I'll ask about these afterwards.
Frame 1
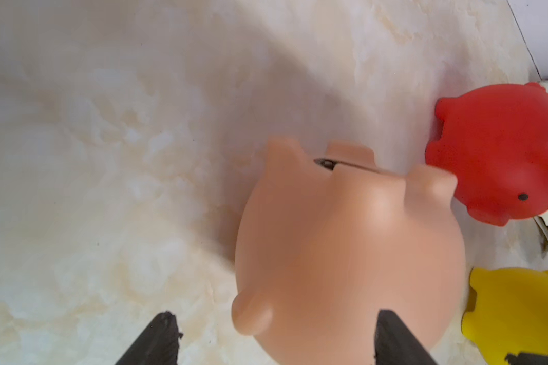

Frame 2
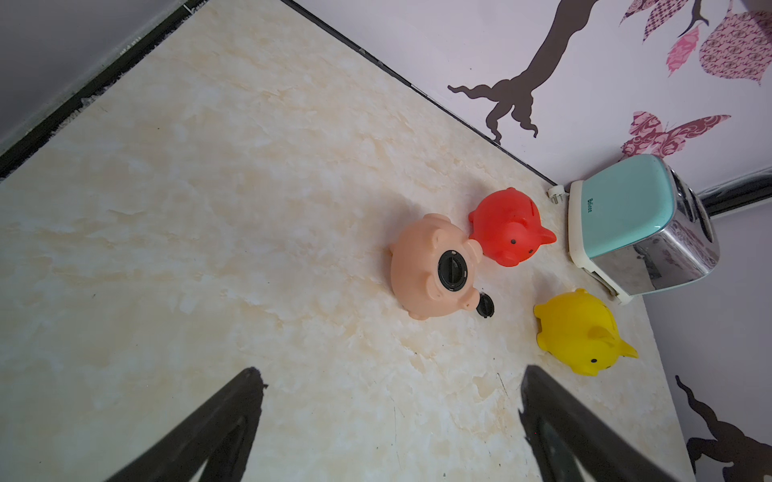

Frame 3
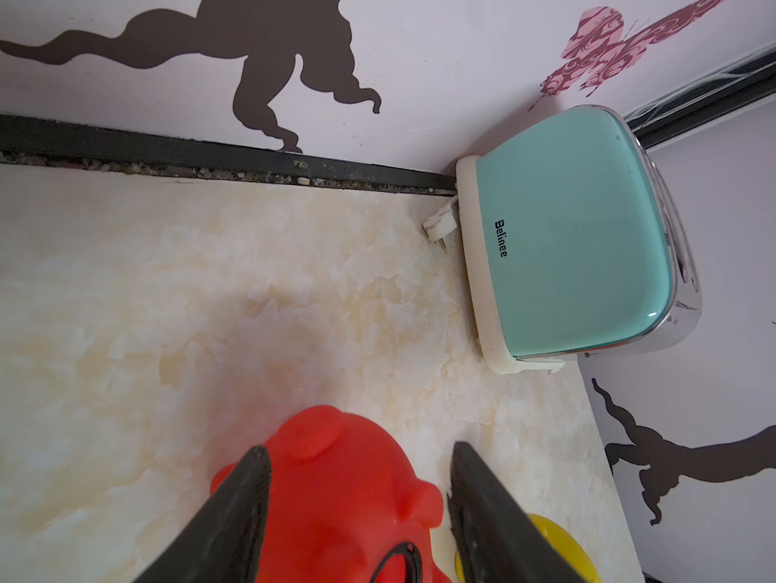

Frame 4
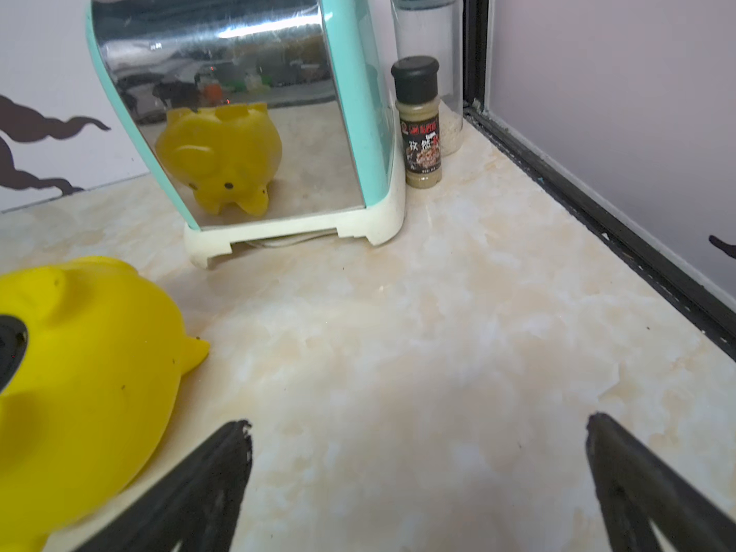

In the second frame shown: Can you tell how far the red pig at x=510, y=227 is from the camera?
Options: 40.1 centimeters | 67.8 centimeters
40.1 centimeters
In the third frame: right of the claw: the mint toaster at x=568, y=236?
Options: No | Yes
Yes
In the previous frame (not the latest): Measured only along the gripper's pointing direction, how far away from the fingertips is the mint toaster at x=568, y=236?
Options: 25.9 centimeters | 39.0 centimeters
25.9 centimeters
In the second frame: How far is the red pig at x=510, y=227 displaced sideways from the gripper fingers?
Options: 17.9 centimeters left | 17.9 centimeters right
17.9 centimeters right
